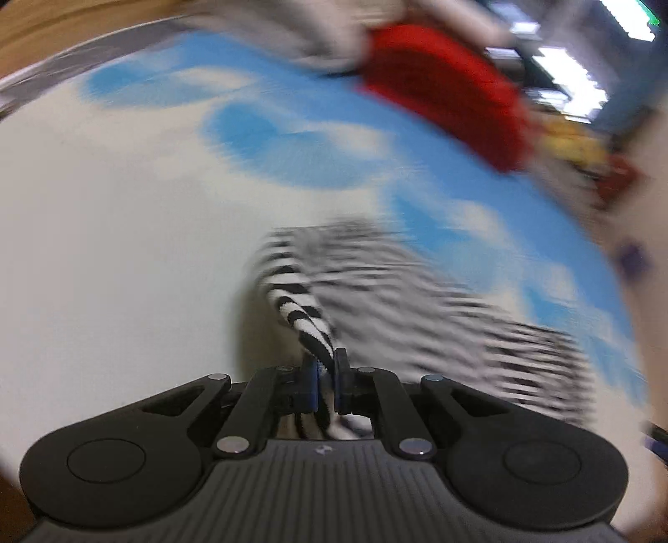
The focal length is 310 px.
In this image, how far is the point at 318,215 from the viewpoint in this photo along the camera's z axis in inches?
14.86

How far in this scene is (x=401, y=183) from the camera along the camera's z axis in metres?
0.52

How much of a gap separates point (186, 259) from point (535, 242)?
807 millimetres

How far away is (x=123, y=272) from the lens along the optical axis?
234 mm

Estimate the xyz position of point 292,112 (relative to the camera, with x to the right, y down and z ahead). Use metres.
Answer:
(-0.061, -0.301, 0.504)

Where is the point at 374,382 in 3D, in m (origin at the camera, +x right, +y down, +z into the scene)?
(0.015, 0.033, 0.095)

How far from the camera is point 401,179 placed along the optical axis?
0.52 m

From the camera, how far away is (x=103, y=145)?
0.29 metres

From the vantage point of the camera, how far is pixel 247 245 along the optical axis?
12.09 inches

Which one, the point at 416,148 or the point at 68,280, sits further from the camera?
the point at 416,148

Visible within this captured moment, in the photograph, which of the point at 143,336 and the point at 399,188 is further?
the point at 399,188

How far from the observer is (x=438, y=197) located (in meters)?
0.55

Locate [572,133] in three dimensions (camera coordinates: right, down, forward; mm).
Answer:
(1297, -765, 1118)

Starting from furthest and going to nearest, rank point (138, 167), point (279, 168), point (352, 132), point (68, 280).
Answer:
point (352, 132), point (279, 168), point (138, 167), point (68, 280)

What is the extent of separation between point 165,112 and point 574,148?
5.725 feet

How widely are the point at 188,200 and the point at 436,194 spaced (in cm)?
44.1

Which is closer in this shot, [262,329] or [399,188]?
[262,329]

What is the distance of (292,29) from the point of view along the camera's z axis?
2.010 ft

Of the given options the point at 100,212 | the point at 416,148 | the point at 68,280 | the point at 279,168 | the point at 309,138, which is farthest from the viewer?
the point at 416,148

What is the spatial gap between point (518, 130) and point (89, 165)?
0.97m

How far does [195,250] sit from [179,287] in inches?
1.75

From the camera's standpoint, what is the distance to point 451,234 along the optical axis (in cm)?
49.6

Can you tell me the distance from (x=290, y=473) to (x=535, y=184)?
141.5 centimetres
